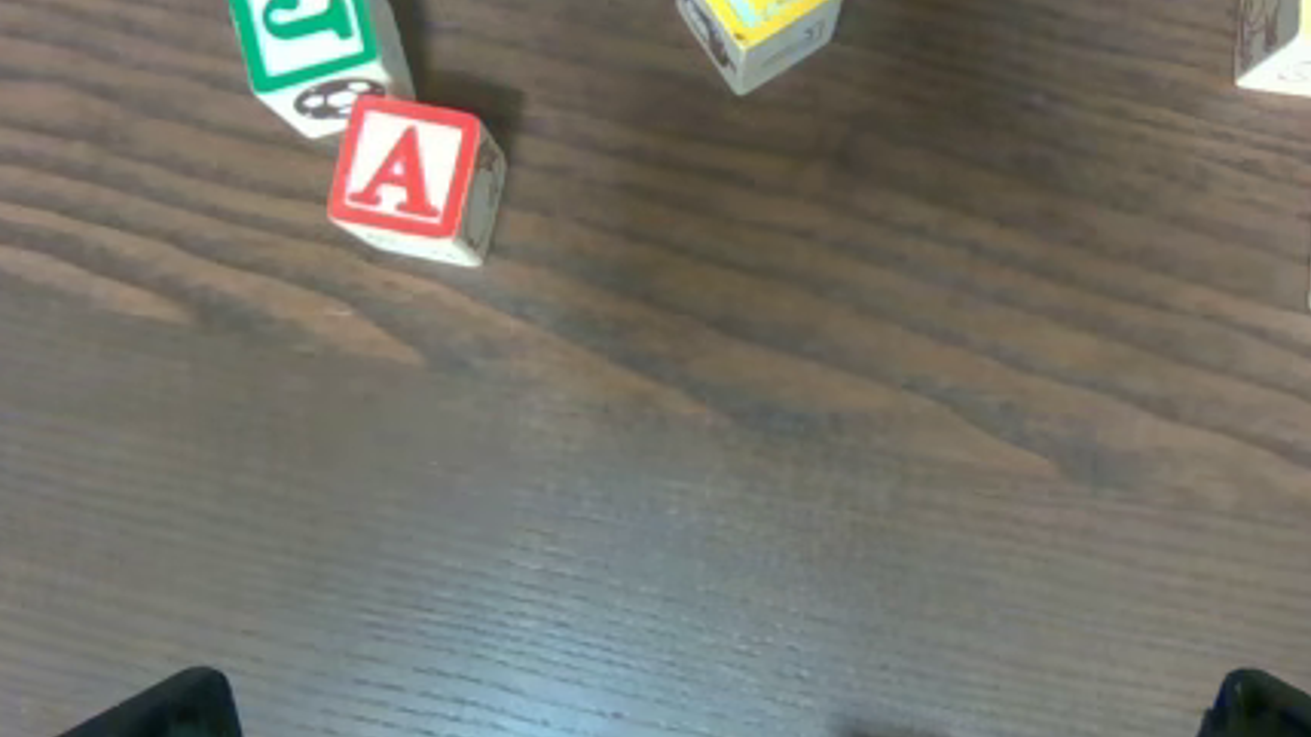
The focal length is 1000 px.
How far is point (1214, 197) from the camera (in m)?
0.253
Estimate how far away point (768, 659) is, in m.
0.245
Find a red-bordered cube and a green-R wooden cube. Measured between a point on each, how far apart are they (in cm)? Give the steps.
Red-bordered cube: at (417, 181), depth ~ 22.2 cm
Green-R wooden cube: at (310, 4), depth ~ 22.6 cm
Difference in the image plane ~ 4.9 cm
Depth difference = 22.6 - 22.2 = 0.4 cm
Total distance = sqrt(difference in the image plane**2 + depth difference**2) = sqrt(4.9**2 + 0.4**2) = 4.9 cm
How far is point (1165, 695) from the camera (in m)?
0.244
